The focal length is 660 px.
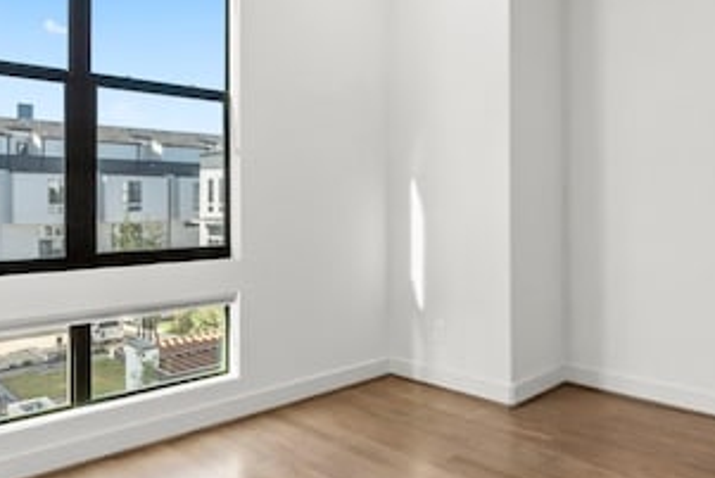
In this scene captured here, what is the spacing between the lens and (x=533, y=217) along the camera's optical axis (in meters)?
3.69

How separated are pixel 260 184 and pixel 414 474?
5.46ft

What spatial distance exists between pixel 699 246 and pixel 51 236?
10.3 ft

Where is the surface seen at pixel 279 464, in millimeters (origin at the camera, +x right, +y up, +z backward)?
(-326, -955, -2902)

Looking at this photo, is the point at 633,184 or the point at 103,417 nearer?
the point at 103,417

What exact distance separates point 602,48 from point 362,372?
2389mm

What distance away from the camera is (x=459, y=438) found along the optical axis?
3152 mm

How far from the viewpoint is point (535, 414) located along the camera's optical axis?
344cm

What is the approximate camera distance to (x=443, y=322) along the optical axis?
3.94 m

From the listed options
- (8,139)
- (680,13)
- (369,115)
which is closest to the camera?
(8,139)

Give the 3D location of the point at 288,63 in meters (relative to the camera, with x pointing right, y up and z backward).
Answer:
(-0.37, 0.99, -3.63)

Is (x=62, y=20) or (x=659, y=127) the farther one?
(x=659, y=127)

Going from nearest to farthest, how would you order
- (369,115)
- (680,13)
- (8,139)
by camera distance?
(8,139) → (680,13) → (369,115)

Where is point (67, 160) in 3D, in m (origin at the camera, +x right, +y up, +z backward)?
(-1.27, 0.36, -2.96)

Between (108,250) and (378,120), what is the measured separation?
1836 millimetres

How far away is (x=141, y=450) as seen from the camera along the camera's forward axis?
3.09 meters

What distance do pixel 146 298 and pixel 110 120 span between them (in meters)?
0.84

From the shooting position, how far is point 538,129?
3696 millimetres

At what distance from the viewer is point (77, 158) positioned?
2.98 metres

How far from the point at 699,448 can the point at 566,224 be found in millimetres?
1437

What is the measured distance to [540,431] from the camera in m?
3.20

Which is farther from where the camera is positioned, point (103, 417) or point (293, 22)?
point (293, 22)

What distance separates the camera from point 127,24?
315cm
